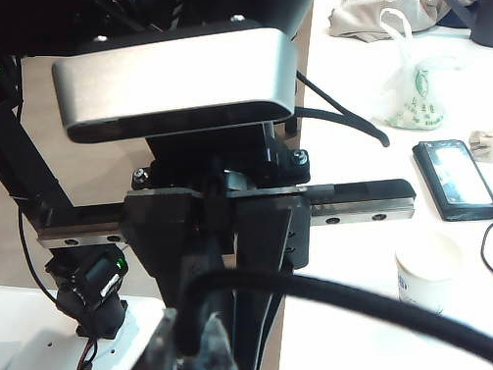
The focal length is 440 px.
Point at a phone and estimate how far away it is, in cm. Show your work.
Location: (457, 185)
Edge pixels: (431, 192), (479, 169)
Apparent size = √((479 - 431)² + (192 - 169)²) = 53 px
Real size ≈ 9.1 cm
Depth = focal length · real size / apparent size = 440 · 9.1 / 53 = 75.5 cm
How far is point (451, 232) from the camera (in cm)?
65.5
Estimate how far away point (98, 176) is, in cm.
220.9
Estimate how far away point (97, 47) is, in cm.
13.4
